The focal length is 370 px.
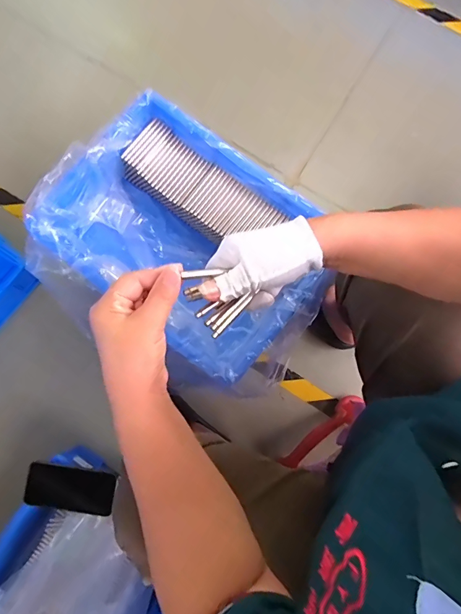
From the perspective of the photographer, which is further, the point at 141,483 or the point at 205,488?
the point at 205,488

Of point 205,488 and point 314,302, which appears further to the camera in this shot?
point 314,302

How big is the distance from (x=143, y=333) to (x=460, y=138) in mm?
1273

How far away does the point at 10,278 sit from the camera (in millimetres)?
755

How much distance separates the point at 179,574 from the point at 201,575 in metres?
0.018

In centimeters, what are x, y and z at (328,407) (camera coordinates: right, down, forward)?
(21.6, 22.3, 84.2)

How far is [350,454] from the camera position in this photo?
355 mm

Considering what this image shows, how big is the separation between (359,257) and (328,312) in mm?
423

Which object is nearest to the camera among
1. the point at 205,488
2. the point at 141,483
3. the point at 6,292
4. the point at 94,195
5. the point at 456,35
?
the point at 141,483

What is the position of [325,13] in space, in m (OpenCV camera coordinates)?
(0.266, -0.827, 1.069)

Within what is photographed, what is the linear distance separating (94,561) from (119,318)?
1.831 feet

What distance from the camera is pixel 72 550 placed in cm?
63.9

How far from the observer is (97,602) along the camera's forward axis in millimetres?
610

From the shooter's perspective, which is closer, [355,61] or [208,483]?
[208,483]

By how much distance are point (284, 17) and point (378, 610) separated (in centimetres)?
136.7

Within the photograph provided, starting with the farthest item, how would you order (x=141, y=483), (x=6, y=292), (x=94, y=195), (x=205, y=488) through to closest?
1. (x=6, y=292)
2. (x=94, y=195)
3. (x=205, y=488)
4. (x=141, y=483)

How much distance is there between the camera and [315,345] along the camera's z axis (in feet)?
2.794

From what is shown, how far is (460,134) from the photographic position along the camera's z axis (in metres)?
1.163

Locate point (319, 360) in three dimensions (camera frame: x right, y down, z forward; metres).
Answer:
(0.200, 0.121, 0.854)

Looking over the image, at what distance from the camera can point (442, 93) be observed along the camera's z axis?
109.9 cm

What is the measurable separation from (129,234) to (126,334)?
0.412 metres

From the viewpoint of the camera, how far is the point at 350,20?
1063mm

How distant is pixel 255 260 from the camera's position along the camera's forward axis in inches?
13.17
